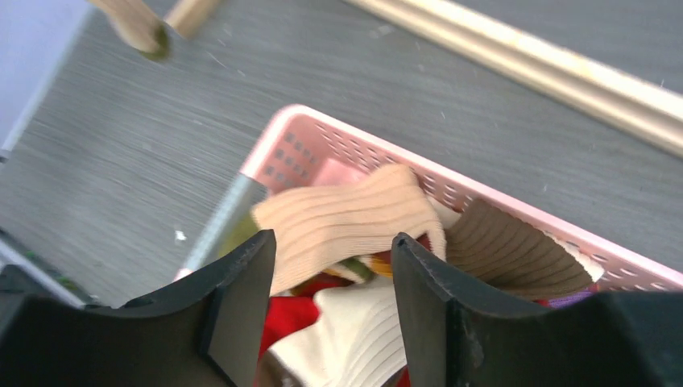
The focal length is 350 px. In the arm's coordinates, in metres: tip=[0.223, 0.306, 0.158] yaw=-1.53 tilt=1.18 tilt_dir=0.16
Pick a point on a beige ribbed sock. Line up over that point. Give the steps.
Beige ribbed sock: at (347, 221)
Going straight down, the gripper lands at: (362, 256)
Offset right in the image ≈ -0.010 m
Offset up in the image ≈ 0.023 m
Image right, in the arm's axes = (cos(yaw), sin(yaw)) = (cos(-1.53), sin(-1.53)) = (0.041, -0.999)
Image up, in the arm's axes = (-sin(yaw), cos(yaw)) = (0.999, 0.041)
Move = offset right · image right + offset up · image up = -0.010 · (0.041, -0.999) + 0.023 · (0.999, 0.041) = (0.023, 0.011) m
New position = tip + move = (0.223, 0.306) + (0.023, 0.011) = (0.246, 0.317) m
Length of the move = √(0.023² + 0.011²) = 0.025 m
Lined up already (within 0.02 m)? 0.025 ≥ 0.02, so no
